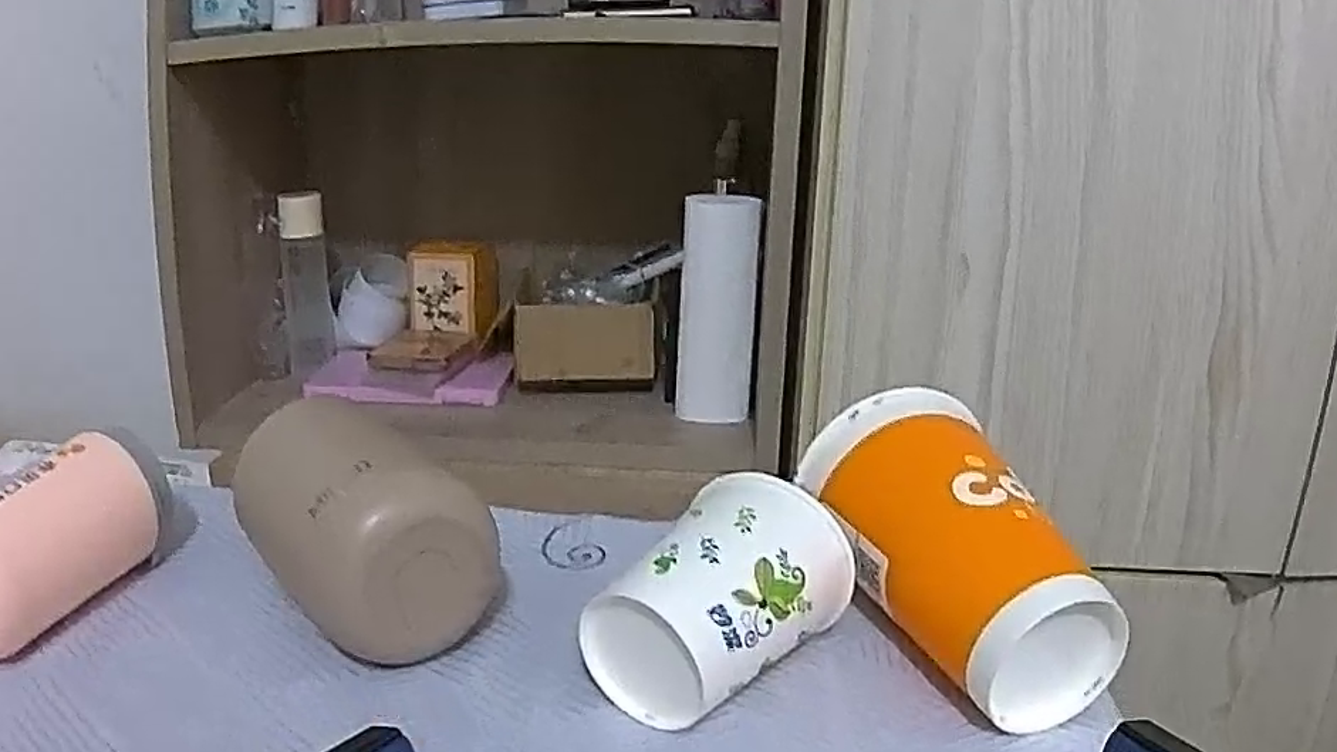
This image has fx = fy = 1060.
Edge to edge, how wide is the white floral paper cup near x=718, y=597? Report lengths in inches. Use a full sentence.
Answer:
To fit around the white floral paper cup near x=718, y=597, the fingers should spread 2.2 in.
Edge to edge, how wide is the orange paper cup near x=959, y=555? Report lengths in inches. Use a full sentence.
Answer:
To fit around the orange paper cup near x=959, y=555, the fingers should spread 2.7 in.
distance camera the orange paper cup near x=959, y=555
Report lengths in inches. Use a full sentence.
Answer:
Looking through the camera, the orange paper cup near x=959, y=555 is about 14.3 in away.
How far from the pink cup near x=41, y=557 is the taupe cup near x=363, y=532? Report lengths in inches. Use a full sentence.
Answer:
A straight line from the taupe cup near x=363, y=532 to the pink cup near x=41, y=557 would be 5.6 in long.
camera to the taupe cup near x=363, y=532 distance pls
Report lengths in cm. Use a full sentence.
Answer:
The depth of the taupe cup near x=363, y=532 is 33.6 cm.
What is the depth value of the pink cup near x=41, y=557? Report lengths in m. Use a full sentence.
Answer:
The distance between the lens and the pink cup near x=41, y=557 is 0.337 m.
